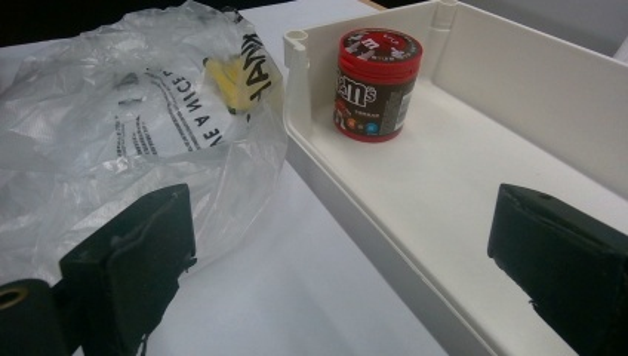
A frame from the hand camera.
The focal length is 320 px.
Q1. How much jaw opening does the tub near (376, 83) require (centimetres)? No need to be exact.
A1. 6 cm

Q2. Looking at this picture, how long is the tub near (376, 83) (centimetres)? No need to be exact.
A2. 9 cm

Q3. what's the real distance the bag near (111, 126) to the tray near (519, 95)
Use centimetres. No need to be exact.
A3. 36 cm

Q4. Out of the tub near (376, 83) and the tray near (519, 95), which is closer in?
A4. the tub

